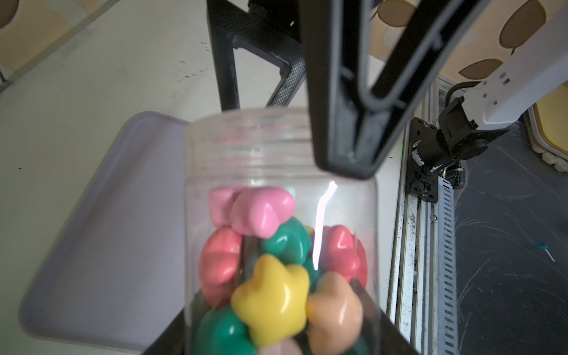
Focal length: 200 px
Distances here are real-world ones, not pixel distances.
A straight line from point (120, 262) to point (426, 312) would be 48.0 cm long.
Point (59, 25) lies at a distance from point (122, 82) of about 17.1 cm.
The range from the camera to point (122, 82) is 36.5 cm.
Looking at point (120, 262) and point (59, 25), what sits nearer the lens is point (120, 262).
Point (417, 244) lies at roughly 37.9 cm from the camera.
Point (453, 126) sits 35.9 cm from the camera.
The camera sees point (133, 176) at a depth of 31.0 cm.
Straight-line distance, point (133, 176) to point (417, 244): 50.9 cm.
